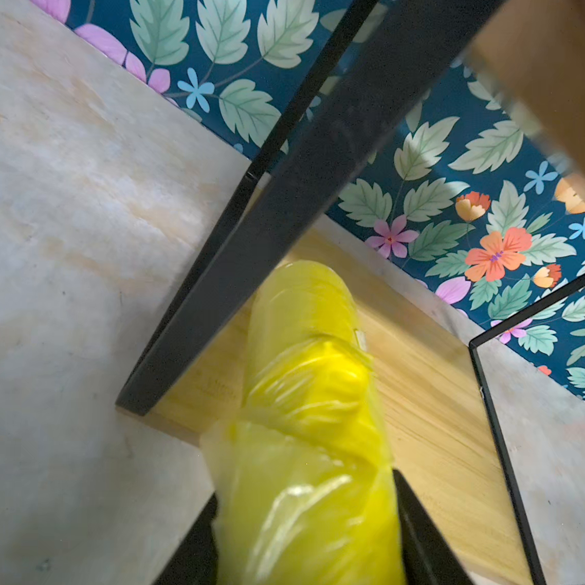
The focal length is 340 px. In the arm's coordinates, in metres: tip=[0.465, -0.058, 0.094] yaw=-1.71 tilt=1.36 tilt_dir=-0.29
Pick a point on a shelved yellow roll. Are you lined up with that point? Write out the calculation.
Shelved yellow roll: at (280, 540)
Spot straight below the gripper: (200, 552)
Offset right in the picture ≈ -0.022 m, ignoring height (the point only appears right of the landing spot because of the viewpoint)
Offset up in the picture ≈ -0.019 m, ignoring height (the point only appears above the landing spot because of the viewpoint)
Picture right, in the arm's axes = (cos(yaw), sin(yaw)) = (cos(-1.71), sin(-1.71)) = (-0.139, -0.990)
Picture up, in the arm's axes = (-sin(yaw), cos(yaw)) = (0.990, -0.139)
Move = offset right * picture right + offset up * picture up = -0.022 * (-0.139, -0.990) + (-0.019) * (0.990, -0.139) = (-0.016, 0.024) m
Target = tip + move = (0.465, -0.058) + (-0.016, 0.024) = (0.449, -0.034) m
Distance to move = sqrt((-0.016)^2 + 0.024^2) = 0.029 m
Lined up (within 0.02 m)? 0.029 >= 0.02, so no
